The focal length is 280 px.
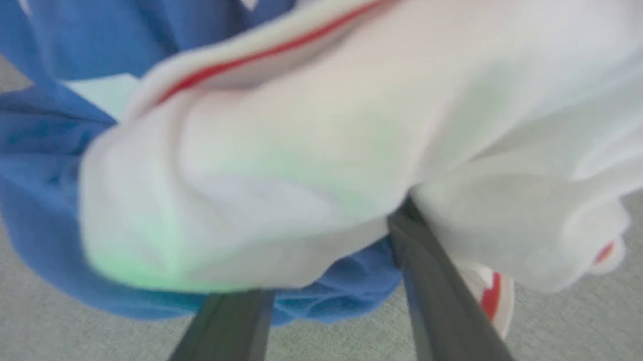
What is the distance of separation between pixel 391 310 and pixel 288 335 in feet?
0.144

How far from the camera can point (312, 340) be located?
119mm

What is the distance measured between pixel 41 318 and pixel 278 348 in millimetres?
123

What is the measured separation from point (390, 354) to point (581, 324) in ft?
0.256

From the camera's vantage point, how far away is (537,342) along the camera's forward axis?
0.111 metres

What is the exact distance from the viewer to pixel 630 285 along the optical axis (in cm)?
10.3

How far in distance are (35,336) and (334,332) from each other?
15.7cm

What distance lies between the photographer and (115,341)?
0.134 metres

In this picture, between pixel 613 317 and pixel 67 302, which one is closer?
pixel 613 317

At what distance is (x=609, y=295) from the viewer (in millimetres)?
104

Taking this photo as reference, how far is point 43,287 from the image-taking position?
133 mm

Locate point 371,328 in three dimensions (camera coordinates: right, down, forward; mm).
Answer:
(20, 60, 115)

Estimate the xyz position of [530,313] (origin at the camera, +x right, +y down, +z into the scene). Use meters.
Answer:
(0.082, 0.052, 0.108)

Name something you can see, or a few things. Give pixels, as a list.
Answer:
- garment [307, 138]

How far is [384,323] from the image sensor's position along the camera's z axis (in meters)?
0.113

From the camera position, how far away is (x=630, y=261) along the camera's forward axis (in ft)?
0.328
